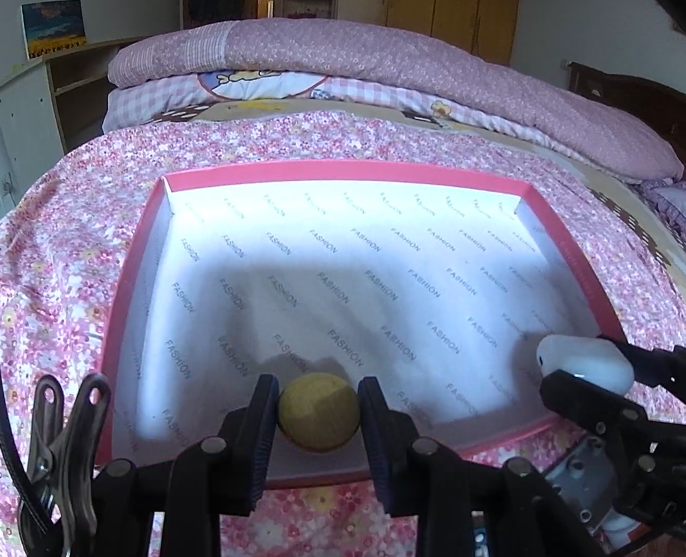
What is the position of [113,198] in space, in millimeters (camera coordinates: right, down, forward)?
(-206, -79, 230)

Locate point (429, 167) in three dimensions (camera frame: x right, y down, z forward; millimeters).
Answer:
(65, -83, 222)

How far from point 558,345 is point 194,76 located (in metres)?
0.757

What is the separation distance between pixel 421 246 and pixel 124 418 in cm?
19.3

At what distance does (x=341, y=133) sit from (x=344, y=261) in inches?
9.08

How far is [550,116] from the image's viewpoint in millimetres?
640

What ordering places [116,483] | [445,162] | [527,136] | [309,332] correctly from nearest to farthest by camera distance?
[116,483] → [309,332] → [445,162] → [527,136]

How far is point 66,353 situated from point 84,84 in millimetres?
1398

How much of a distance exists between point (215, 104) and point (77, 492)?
69.3 centimetres

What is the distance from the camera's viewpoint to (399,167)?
21.8 centimetres

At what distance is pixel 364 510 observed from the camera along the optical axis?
105 mm

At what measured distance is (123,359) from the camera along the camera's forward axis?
11.5 cm

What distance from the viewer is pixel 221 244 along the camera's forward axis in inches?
7.16

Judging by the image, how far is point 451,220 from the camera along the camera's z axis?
22.7 cm

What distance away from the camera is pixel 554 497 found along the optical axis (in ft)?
0.168

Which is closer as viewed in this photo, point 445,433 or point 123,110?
point 445,433

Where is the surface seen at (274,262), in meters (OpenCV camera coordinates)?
(-0.039, -0.010, 0.178)

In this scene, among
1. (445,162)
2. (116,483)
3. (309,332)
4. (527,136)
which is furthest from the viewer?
(527,136)

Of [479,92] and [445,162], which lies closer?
[445,162]

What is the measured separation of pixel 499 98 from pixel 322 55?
422mm

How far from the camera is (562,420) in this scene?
0.452 feet

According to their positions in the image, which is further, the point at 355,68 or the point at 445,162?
the point at 355,68

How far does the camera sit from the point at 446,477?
0.208 ft
